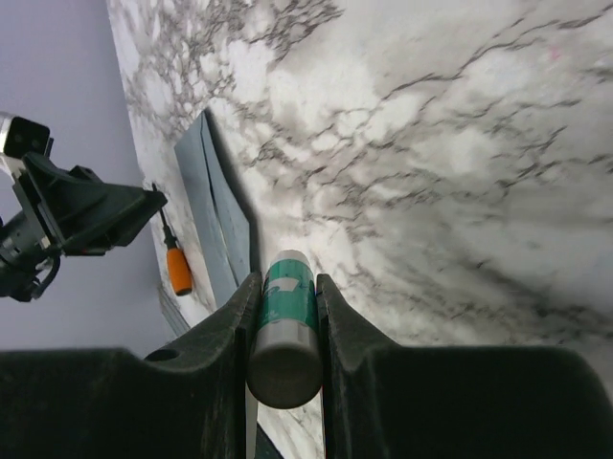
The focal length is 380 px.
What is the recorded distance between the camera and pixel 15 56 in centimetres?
55.5

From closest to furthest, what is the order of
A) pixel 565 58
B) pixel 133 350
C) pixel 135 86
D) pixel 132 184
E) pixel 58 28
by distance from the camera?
pixel 565 58 < pixel 135 86 < pixel 58 28 < pixel 132 184 < pixel 133 350

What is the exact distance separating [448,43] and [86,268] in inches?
28.99

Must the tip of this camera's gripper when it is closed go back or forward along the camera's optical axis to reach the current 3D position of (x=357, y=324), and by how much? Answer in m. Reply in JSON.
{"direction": "back", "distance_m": 0.057}

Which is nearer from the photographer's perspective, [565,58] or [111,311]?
[565,58]

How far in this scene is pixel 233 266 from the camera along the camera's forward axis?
1.173 ft

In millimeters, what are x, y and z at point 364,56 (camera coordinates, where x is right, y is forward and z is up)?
(24, 163, 77)

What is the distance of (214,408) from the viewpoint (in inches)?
2.51

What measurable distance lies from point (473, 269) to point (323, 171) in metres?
0.097

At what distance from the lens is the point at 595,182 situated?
10.3cm

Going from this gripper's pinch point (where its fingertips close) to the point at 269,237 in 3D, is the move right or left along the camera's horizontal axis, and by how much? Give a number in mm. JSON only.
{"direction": "left", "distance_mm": 24}

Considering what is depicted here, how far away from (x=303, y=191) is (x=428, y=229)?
0.093 m

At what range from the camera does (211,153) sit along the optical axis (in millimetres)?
337

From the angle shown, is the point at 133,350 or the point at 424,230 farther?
the point at 133,350

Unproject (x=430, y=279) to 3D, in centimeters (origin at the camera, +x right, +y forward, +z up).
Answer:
(5.2, 16.1, -2.0)

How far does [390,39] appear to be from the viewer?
0.490 ft

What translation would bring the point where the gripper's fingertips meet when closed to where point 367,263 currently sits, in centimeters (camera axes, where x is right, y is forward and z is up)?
(3.6, 4.5, 0.3)

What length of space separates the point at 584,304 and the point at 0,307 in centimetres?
80.4

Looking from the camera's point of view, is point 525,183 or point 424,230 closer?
point 525,183

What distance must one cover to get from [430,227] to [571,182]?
0.055 metres

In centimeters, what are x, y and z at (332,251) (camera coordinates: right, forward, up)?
(1.3, 21.7, -1.1)

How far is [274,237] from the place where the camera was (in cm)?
27.6

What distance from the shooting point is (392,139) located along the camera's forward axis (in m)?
0.161

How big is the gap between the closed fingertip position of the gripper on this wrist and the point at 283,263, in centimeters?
1.0

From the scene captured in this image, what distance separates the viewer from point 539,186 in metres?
0.116

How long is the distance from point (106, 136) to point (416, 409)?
28.80 inches

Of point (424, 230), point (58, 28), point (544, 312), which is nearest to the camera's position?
point (544, 312)
